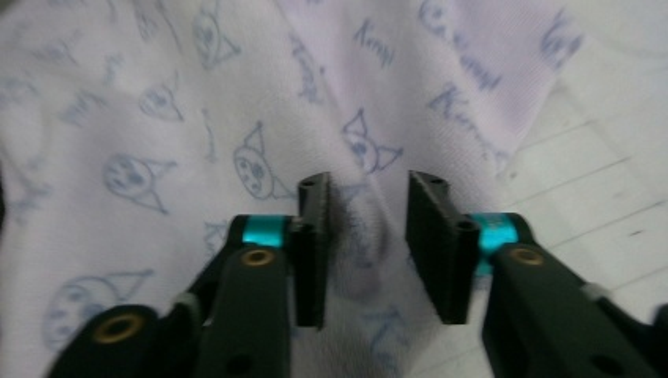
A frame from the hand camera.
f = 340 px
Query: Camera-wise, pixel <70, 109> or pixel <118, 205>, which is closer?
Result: Pixel <118, 205>
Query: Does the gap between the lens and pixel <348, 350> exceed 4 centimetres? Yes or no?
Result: Yes
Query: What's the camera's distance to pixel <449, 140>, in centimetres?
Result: 10.5 centimetres
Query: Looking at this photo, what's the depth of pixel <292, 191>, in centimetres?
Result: 11.8 centimetres
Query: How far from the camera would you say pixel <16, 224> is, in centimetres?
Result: 11.8 centimetres
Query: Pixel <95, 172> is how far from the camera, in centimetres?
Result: 13.2 centimetres
